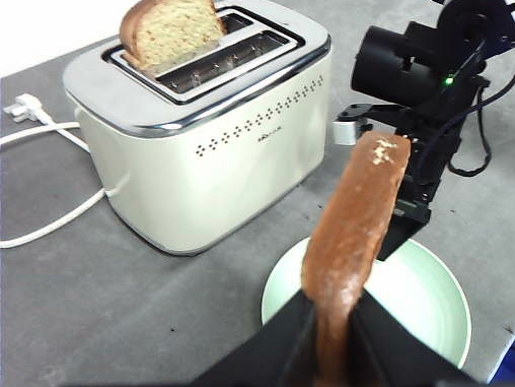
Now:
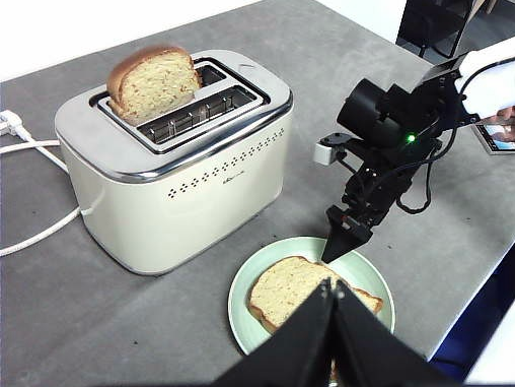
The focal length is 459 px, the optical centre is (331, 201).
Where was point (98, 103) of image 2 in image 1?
[112, 56]
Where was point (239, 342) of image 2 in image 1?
hidden
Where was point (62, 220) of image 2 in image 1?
[86, 203]
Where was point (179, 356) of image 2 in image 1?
[223, 342]
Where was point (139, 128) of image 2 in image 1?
[158, 79]
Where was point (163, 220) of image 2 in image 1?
[193, 186]
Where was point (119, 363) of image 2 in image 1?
[155, 353]
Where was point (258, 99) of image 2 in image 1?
[290, 42]
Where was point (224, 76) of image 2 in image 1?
[251, 23]
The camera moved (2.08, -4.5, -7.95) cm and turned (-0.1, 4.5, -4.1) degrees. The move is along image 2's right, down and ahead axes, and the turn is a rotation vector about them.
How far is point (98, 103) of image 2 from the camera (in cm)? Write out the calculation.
Match in image 1: (112, 56)
Lens distortion: small
Without the rotation = (112, 56) rotated by (0.1, -4.5, 4.1) degrees = (77, 32)
Shift in y = 32 - 103 = -71 px
Pixels from centre = 32 - 201 = -169 px
Depth = (focal length * move down - pixels from centre * move ahead) / shift = (459 * (-4.5) - (-169) * (-7.95)) / (-71) = (-2065.5 - 1343.55) / (-71) = -3409.05 / (-71) = 48.0 cm
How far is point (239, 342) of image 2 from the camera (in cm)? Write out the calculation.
Match in image 1: hidden, so can't triangulate
Estimated depth: about 50.7 cm
